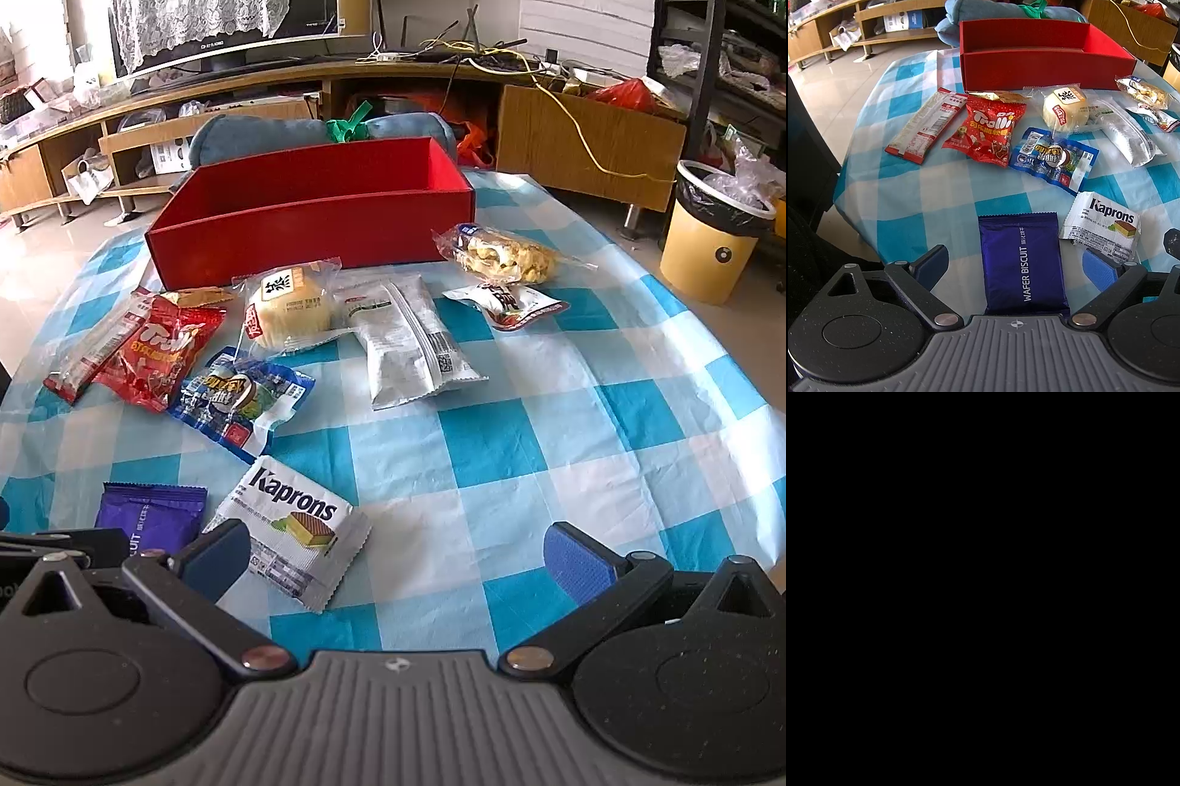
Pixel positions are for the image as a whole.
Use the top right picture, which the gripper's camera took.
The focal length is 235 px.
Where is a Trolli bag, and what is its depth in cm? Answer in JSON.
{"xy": [986, 129], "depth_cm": 26.7}
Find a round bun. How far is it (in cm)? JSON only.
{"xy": [1064, 110], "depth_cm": 25.7}
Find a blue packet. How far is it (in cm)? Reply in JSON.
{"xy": [1055, 161], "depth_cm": 25.2}
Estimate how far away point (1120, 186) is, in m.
0.262
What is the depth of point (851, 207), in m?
0.224
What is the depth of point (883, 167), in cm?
25.3
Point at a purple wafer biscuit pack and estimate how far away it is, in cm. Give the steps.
Pixel: (1022, 261)
Edges: (983, 268), (1061, 262)
Size in pixels = √((1061 - 983)² + (268 - 262)²) = 78 px
Actual size ≈ 7.3 cm
Distance = focal length · actual size / size in pixels = 235 · 7.3 / 78 = 22.0 cm
